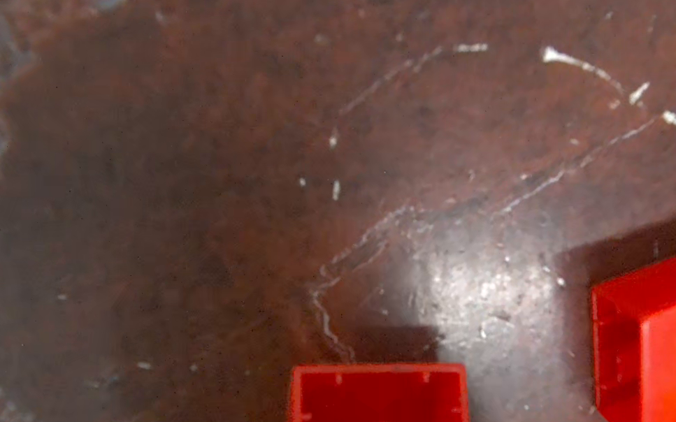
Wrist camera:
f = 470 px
Q1. distance camera the spot at pixel (x=430, y=416)
Measure in metres. Just the number.
A1. 0.085

Q2. What's the z-distance of the spot at pixel (x=70, y=394) from the camera? Measure in metres. Just the number.
A2. 0.083

Q3. Let me check the distance from the spot at pixel (x=70, y=394) to the spot at pixel (x=136, y=288). Measure in metres. Just the number.
A3. 0.021

Q4. Work out how far the spot at pixel (x=136, y=288) is from the camera's viewpoint. Measure in metres. Just the number.
A4. 0.081

Q5. Give me the range from the camera to the spot at pixel (x=495, y=62). Measure in metres. Just the number.
A5. 0.080

Q6. What's the range from the camera to the spot at pixel (x=360, y=179)? Measure in metres. Just the number.
A6. 0.082

Q7. Checking: how far is the spot at pixel (x=124, y=29) from my camera right now? Measure in metres. Just the number.
A7. 0.072

